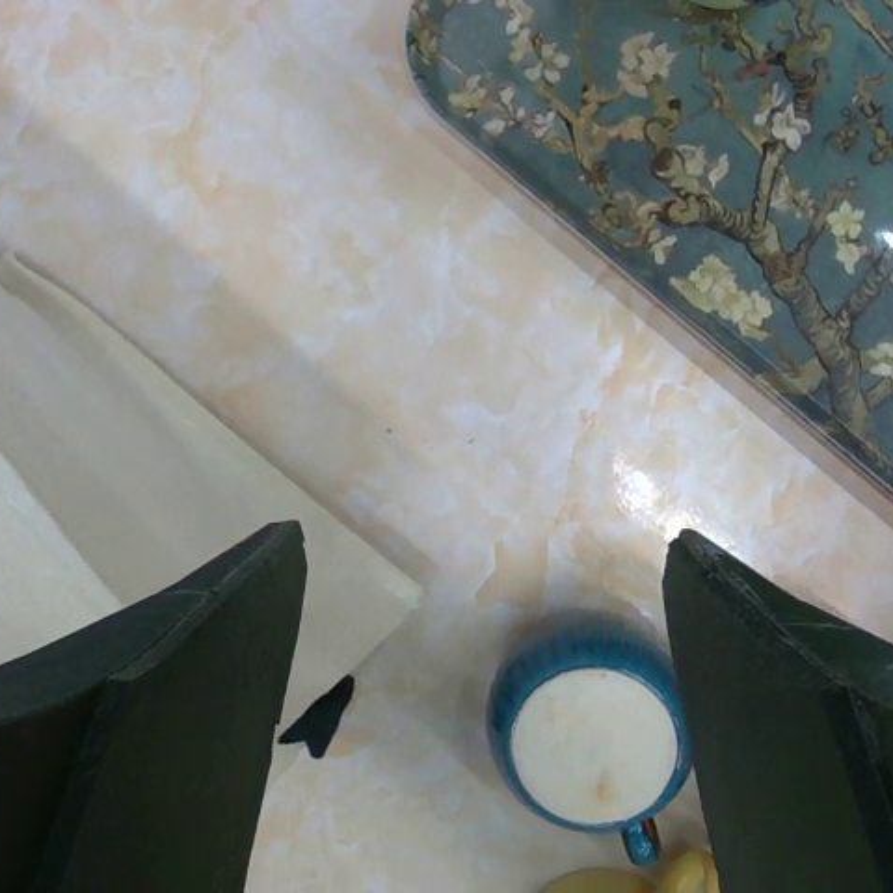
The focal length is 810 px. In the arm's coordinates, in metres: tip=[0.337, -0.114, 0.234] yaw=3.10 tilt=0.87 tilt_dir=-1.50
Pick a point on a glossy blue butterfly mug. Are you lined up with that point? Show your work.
Glossy blue butterfly mug: pixel (586, 730)
Going straight down, the gripper lands at: (540, 485)
Offset right in the image: about 0.021 m
Offset up in the image: about -0.090 m
Image right, in the arm's axes = (cos(yaw), sin(yaw)) = (cos(3.10), sin(3.10)) = (-0.999, 0.042)
Image up, in the arm's axes = (-sin(yaw), cos(yaw)) = (-0.042, -0.999)
Move = offset right * image right + offset up * image up = 0.021 * (-0.999, 0.042) + (-0.090) * (-0.042, -0.999) = (-0.017, 0.091) m
New position = tip + move = (0.337, -0.114) + (-0.017, 0.091) = (0.320, -0.023) m
Length of the move = sqrt((-0.017)^2 + 0.091^2) = 0.093 m
Lined up (within 0.02 m)? 0.093 >= 0.02, so no
